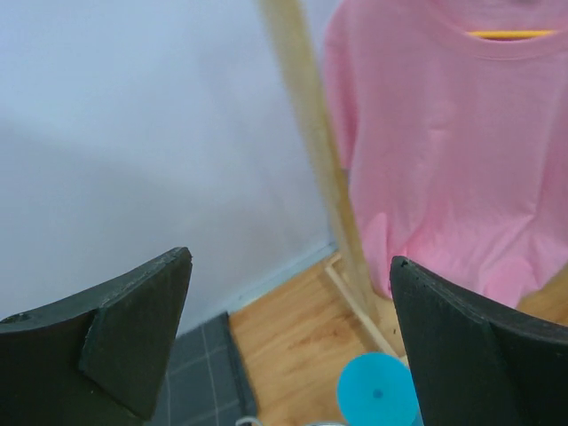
I need to know which of the dark folded cloth located at 209,373 and the point at 320,212 is farther from the camera.

The point at 320,212

Out of the point at 126,231 and the point at 95,121, which is closer in?

The point at 95,121

The point at 187,82: more than 990 millimetres from the lens or not? Return a boolean.

False

Could you estimate how far the point at 204,199 is from the camera in millimetres? Say it as you would aloud.

Five hundred seventy-two millimetres

what depth is the point at 400,72 at
Use millimetres. Say it as you would aloud.

Four hundred twenty-seven millimetres

Along the viewing direction, how far away is the point at 207,34 in millimetres? Say it as you would aloud.

Four hundred thirty-six millimetres

